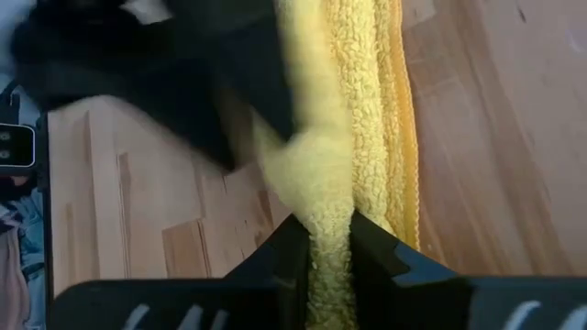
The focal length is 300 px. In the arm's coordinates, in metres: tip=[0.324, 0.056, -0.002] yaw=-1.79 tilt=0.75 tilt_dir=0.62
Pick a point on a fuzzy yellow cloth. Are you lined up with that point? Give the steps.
Fuzzy yellow cloth: pixel (353, 137)
Where the gripper would land if lowered vertically: (338, 215)
Gap right in the picture ≈ 0.014 m
Gap up in the picture ≈ 0.027 m
Picture right, in the arm's axes = (cos(yaw), sin(yaw)) = (cos(-1.79), sin(-1.79)) = (-0.217, -0.976)
Picture up, in the arm's axes = (-sin(yaw), cos(yaw)) = (0.976, -0.217)
Move = gap right · picture right + gap up · picture up = 0.014 · (-0.217, -0.976) + 0.027 · (0.976, -0.217) = (0.023, -0.020) m
Target = tip + move = (0.324, 0.056) + (0.023, -0.020) = (0.347, 0.036) m
Length of the move = √(0.023² + (-0.020)²) = 0.030 m
Lined up (within 0.02 m)? 0.030 ≥ 0.02, so no
